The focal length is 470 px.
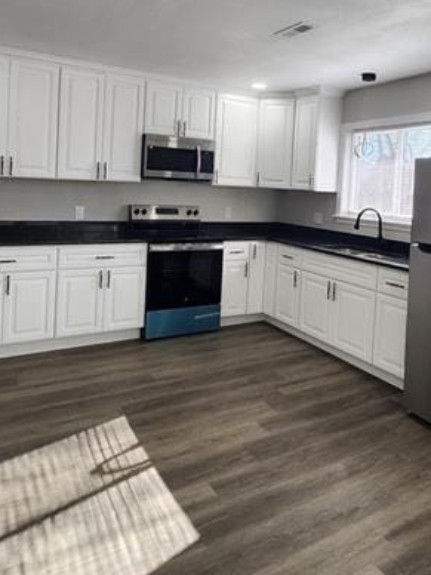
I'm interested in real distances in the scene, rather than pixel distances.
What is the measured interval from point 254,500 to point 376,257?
2.24m

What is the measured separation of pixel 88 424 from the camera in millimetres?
3168

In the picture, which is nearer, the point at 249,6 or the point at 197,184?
the point at 249,6

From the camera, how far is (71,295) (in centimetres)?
419

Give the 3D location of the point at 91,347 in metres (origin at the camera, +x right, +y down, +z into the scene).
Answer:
(-1.09, 0.47, 4.44)

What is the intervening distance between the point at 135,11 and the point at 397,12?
156 cm

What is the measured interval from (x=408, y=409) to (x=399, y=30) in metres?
2.52

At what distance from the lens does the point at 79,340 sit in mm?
4422

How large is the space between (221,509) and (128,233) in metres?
3.00

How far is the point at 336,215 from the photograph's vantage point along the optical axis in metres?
4.87

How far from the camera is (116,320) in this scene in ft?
14.6

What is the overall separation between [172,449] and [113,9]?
8.54 feet

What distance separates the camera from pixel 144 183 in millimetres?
4873

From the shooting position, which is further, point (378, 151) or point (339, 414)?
point (378, 151)

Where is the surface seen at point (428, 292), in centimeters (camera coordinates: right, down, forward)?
(139, 1, 305)

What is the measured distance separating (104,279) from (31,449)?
66.1 inches

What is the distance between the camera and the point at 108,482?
2633mm

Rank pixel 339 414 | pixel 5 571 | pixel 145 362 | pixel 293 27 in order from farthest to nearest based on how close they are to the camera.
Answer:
pixel 145 362 > pixel 339 414 > pixel 293 27 > pixel 5 571

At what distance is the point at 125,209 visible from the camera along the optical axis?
486 cm

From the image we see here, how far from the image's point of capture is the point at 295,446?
296 cm

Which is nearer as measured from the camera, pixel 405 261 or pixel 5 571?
pixel 5 571

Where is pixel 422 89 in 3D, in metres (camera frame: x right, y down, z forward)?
(1.82, -1.73, 3.76)

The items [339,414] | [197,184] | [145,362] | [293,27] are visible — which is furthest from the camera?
[197,184]
